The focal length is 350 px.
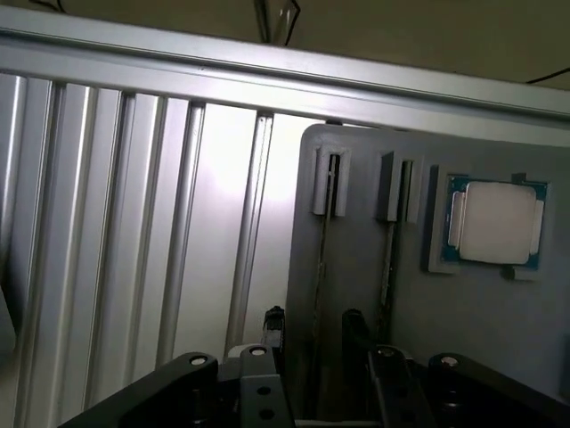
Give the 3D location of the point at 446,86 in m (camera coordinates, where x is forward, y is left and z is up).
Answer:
(0.198, -0.092, 0.075)

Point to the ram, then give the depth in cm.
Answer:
(320, 285), 19.2 cm

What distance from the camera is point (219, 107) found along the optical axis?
0.198 m

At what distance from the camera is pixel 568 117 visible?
20.0 cm

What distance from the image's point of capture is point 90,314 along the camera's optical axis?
0.203m

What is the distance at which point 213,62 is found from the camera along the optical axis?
0.645 feet

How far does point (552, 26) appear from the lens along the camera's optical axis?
103.8 centimetres

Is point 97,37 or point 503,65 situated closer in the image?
point 97,37

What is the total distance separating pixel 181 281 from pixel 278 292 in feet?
0.188

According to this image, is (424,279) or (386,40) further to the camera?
(386,40)

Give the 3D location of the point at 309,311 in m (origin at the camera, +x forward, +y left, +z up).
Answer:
(0.195, -0.014, -0.052)

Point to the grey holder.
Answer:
[471, 339]

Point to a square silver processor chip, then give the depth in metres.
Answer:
(497,223), 0.180 metres

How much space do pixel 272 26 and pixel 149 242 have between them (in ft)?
1.402

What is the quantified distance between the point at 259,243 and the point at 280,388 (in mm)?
119

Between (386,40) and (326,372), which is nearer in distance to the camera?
(326,372)

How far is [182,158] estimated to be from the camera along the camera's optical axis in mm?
201

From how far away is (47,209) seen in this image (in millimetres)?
201

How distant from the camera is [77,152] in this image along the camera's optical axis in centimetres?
19.8

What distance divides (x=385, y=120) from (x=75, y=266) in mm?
197
